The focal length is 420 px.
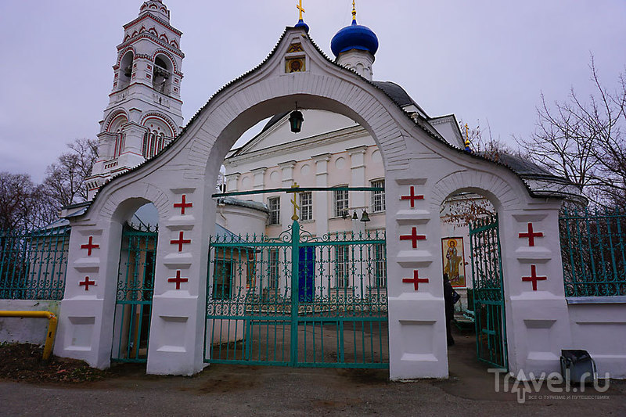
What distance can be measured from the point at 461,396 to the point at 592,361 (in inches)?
76.3

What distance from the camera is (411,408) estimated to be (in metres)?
4.88

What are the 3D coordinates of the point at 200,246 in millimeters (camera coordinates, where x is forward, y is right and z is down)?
(6902, -1851, 632)

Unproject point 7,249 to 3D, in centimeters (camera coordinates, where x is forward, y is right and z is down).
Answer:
(833, -608, 81)

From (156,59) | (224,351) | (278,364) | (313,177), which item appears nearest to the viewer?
(278,364)

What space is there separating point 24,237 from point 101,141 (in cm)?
2281

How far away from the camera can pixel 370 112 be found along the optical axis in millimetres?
6859

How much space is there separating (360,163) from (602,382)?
16.5 meters

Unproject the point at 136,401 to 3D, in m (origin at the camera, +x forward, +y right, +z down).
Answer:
(5.27, -2.22, 2.43)

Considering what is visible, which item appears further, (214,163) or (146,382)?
(214,163)

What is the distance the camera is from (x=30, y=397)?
5.35 m

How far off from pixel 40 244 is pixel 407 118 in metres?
7.63

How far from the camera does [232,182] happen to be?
26.2 meters

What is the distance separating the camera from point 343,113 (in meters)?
7.37

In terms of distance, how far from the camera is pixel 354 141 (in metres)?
21.9

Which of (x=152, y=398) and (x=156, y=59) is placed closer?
(x=152, y=398)

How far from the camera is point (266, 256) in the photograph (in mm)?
13734

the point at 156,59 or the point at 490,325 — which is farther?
the point at 156,59

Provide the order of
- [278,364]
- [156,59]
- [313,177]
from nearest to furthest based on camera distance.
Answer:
[278,364]
[313,177]
[156,59]

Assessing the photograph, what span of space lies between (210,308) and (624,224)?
24.6ft

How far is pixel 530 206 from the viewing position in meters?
6.16

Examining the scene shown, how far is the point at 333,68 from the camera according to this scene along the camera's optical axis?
7.04m

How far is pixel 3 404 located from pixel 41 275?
356 cm
